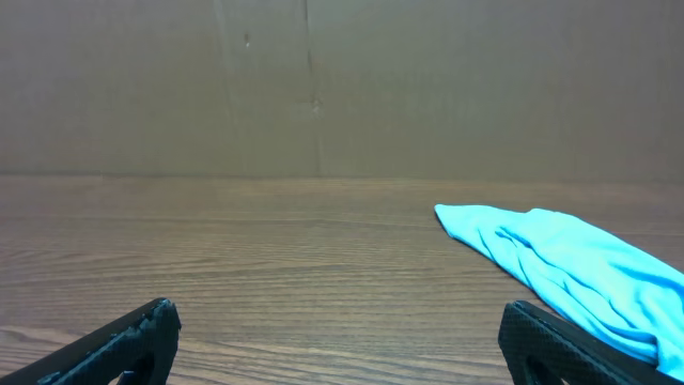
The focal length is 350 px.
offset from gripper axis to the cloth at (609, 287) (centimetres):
right: 26.3 / down: 15.3
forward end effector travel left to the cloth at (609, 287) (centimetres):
19.6
